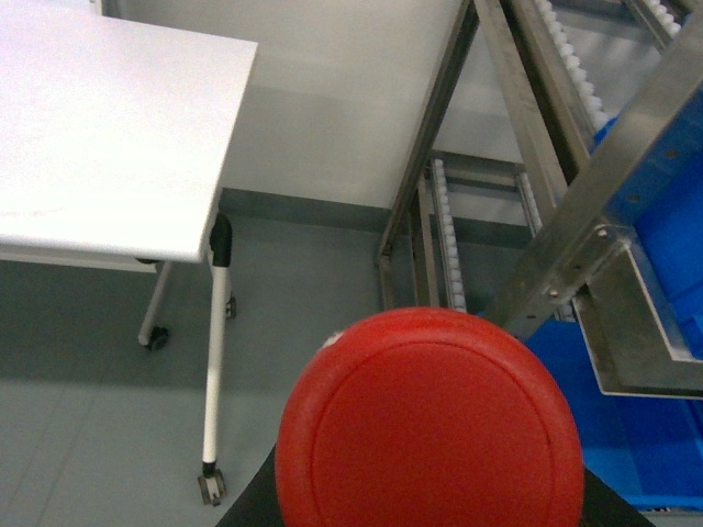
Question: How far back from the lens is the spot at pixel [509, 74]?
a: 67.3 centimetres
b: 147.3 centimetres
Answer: a

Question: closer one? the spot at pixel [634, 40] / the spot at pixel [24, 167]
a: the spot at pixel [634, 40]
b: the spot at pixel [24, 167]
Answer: b

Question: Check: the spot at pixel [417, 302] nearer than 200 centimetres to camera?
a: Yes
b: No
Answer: a

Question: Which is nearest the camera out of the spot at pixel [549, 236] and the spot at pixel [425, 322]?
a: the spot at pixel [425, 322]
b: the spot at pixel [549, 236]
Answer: a

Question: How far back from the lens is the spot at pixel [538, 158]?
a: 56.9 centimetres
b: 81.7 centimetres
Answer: a

